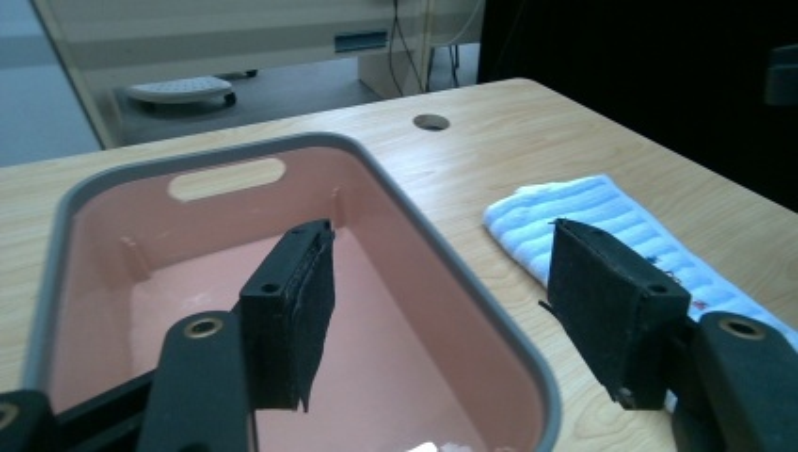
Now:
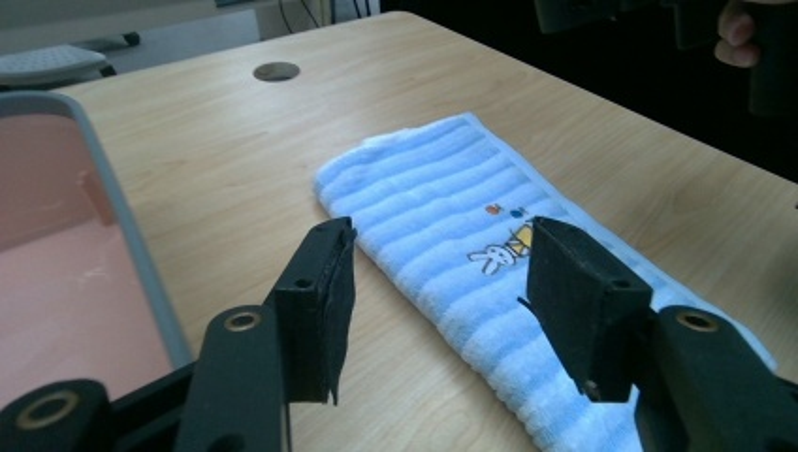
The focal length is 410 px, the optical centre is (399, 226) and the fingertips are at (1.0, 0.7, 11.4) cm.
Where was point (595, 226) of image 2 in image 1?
[718, 279]
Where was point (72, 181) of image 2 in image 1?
[326, 193]
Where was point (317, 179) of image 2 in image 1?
[487, 214]
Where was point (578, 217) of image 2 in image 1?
[704, 269]
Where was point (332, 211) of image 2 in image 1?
[502, 239]
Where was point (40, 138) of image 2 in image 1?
[317, 162]
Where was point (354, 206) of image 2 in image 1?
[522, 237]
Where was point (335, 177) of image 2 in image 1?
[504, 214]
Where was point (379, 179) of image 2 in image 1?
[537, 220]
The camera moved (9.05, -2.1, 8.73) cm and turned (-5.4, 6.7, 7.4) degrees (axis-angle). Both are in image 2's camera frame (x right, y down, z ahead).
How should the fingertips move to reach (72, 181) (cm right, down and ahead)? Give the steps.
Same point in image 1: (326, 193)
Lens distortion: small
With the camera's turn undone = (326, 193) rotated by (5.4, -6.7, -7.4) degrees = (268, 166)
Shift in x = 268 - 72 = 196 px
Pixels from centre = 268 - 399 = -131 px
Depth = (focal length × move right - pixels from centre × move ahead) / shift = (410 × 9.05 - (-131) × 8.73) / 196 = (3710.5 - (-1143.63)) / 196 = 4854.13 / 196 = 24.8 cm
Right of the camera ≈ -20.0 cm
Down from the camera ≈ -2.7 cm
From the fingertips = (right, down, depth) - fingertips = (-20.0, -2.7, 24.8) - (1.0, 0.7, 11.4) = (-21.0, -3.4, 13.4) cm
Is that point where the fingertips would close? no
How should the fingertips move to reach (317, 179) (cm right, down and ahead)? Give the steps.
Same point in image 1: (487, 214)
Lens distortion: small
With the camera's turn undone = (487, 214) rotated by (5.4, -6.7, -7.4) degrees = (434, 168)
Shift in x = 434 - 317 = 117 px
Pixels from centre = 434 - 399 = 35 px
Depth = (focal length × move right - pixels from centre × move ahead) / shift = (410 × 9.05 - 35 × 8.73) / 117 = (3710.5 - 305.55) / 117 = 3404.95 / 117 = 29.1 cm
Right of the camera = (x - centre x) × depth / focal length = (317 - 399) × 29.1 / 410 = -5.8 cm
Down from the camera = (y - centre y) × depth / focal length = (179 - 226) × 29.1 / 410 = -3.3 cm
From the fingertips = (right, down, depth) - fingertips = (-5.8, -3.3, 29.1) - (1.0, 0.7, 11.4) = (-6.8, -4.0, 17.7) cm
Is that point where the fingertips would close? no
